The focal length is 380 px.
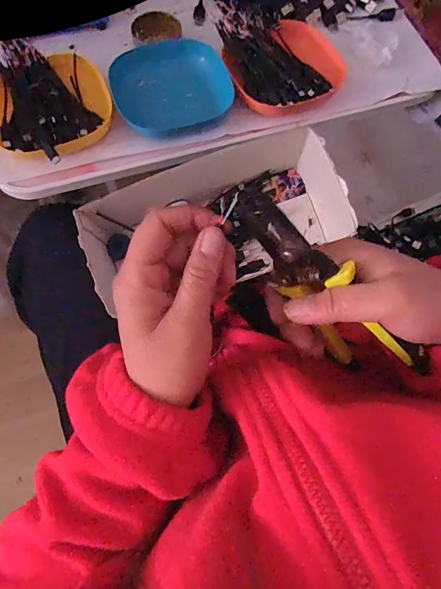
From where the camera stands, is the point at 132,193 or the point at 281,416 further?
the point at 132,193

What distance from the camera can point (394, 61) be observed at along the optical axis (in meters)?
0.504

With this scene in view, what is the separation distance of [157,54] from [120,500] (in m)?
0.476

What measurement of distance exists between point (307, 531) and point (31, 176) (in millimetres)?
429

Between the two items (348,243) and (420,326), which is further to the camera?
(348,243)

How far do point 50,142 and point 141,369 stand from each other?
0.321 metres

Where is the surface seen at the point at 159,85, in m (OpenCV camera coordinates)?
(-0.073, -0.251, 0.458)

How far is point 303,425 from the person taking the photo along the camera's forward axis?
8.06 inches

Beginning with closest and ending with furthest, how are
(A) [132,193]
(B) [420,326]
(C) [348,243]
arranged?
(B) [420,326] < (C) [348,243] < (A) [132,193]

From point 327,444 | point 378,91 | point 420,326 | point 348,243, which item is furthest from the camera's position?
point 378,91

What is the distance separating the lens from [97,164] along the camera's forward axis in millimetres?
444

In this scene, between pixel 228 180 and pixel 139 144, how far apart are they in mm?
114

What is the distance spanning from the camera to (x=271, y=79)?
1.492 feet

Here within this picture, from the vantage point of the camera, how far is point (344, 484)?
17.7 centimetres

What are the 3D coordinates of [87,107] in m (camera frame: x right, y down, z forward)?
(-0.158, -0.222, 0.453)

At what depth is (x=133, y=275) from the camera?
0.211 meters

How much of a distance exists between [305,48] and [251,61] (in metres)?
0.077

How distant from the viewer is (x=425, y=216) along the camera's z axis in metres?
0.712

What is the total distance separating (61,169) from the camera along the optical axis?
0.432 meters

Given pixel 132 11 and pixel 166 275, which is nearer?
pixel 166 275

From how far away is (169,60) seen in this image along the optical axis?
18.19 inches

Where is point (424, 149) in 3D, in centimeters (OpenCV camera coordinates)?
(48.0, -34.1, 89.8)

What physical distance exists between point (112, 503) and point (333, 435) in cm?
13.9
